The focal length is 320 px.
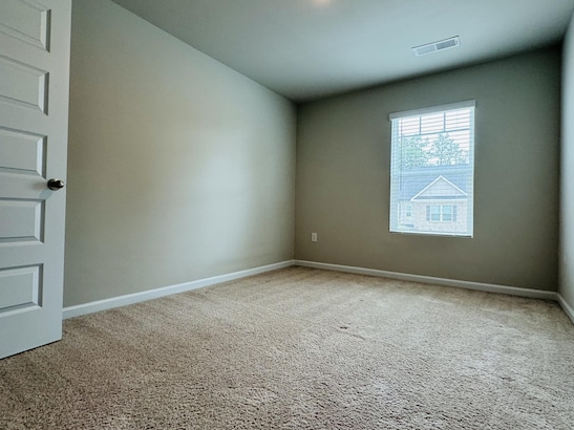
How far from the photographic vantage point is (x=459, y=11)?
2.47 meters

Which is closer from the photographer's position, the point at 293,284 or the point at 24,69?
the point at 24,69

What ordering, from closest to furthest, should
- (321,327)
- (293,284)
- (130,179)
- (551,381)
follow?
1. (551,381)
2. (321,327)
3. (130,179)
4. (293,284)

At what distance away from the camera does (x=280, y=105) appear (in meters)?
4.38

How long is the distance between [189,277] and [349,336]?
175 centimetres

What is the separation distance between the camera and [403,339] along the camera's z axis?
79.2 inches

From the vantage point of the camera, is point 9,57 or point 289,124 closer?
point 9,57

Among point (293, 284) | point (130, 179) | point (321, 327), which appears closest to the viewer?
point (321, 327)

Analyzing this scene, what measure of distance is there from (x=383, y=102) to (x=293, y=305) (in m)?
2.76

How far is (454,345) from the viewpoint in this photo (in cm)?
193

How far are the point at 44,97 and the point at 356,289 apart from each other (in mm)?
2930

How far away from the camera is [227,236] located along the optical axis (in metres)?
3.56

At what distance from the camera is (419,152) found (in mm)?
3697

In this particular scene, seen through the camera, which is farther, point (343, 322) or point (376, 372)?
point (343, 322)

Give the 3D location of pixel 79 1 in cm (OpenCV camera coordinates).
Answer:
(-150, -155, 227)

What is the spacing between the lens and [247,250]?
385cm

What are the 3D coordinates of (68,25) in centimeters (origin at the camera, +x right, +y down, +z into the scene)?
(-133, -116, 192)

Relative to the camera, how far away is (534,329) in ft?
7.25

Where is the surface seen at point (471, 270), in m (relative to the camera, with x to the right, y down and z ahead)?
(1.97, 0.59, 3.39)

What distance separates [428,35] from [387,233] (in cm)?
213

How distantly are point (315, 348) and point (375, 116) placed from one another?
309 cm

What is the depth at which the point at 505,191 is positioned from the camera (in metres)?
3.20

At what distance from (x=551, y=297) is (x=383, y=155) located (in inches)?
86.5
